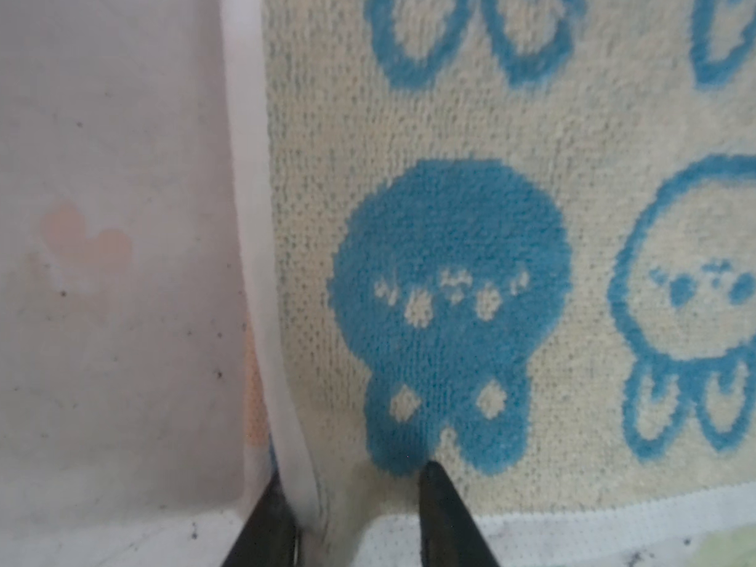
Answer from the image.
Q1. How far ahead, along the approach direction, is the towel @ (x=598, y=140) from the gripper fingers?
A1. 0.9 in

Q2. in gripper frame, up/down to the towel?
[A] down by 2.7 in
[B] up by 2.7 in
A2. B

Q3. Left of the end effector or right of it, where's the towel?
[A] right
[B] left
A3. A

